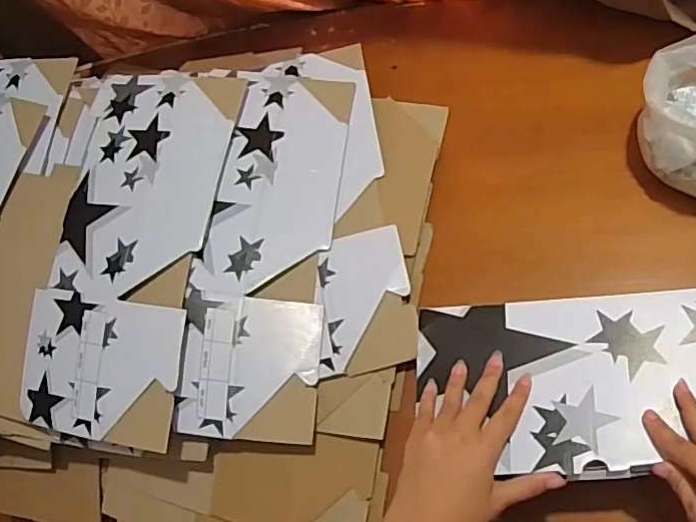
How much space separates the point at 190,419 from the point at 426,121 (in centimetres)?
41.9

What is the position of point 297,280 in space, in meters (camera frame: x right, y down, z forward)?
(-0.053, 0.020, 0.641)

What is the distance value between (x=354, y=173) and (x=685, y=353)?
1.309 feet

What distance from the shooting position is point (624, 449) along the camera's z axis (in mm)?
410

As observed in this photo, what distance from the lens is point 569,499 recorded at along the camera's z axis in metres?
0.506

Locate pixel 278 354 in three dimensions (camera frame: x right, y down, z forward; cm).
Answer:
(-7.1, 9.0, 60.8)

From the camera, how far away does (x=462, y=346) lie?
19.39 inches

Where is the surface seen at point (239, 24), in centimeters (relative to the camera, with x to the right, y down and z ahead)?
(-19.9, -37.4, 95.4)

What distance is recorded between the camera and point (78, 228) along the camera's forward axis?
2.105 feet

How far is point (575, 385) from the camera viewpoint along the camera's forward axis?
0.448 m

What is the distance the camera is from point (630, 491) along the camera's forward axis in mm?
486

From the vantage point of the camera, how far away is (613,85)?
2.168 ft

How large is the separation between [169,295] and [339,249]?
0.187 m

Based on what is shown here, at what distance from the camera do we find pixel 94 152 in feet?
2.230

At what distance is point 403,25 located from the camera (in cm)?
80.8
